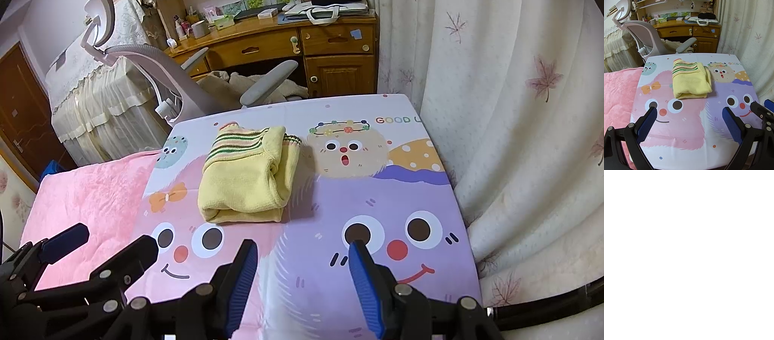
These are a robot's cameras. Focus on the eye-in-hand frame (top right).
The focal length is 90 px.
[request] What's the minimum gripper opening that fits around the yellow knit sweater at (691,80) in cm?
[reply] 17.5 cm
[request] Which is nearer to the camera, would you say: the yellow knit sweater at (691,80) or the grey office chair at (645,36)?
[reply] the yellow knit sweater
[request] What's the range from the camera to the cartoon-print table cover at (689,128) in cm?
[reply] 30.1 cm
